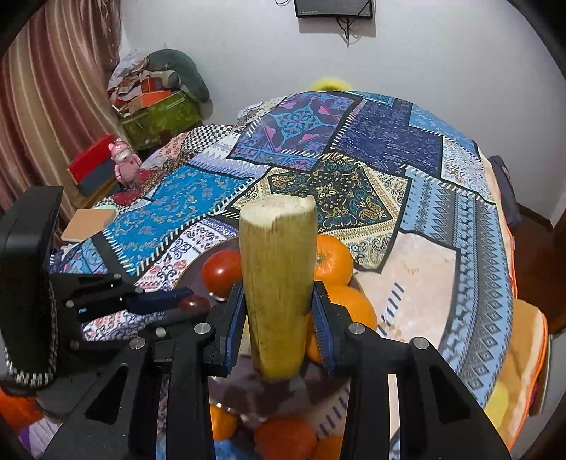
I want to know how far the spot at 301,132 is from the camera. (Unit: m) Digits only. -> 0.413
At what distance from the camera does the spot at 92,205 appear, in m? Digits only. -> 0.706
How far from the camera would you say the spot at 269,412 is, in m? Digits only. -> 0.129
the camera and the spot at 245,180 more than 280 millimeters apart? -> yep
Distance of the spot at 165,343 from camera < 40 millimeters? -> nope
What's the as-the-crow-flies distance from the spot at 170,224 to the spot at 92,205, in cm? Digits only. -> 77.6
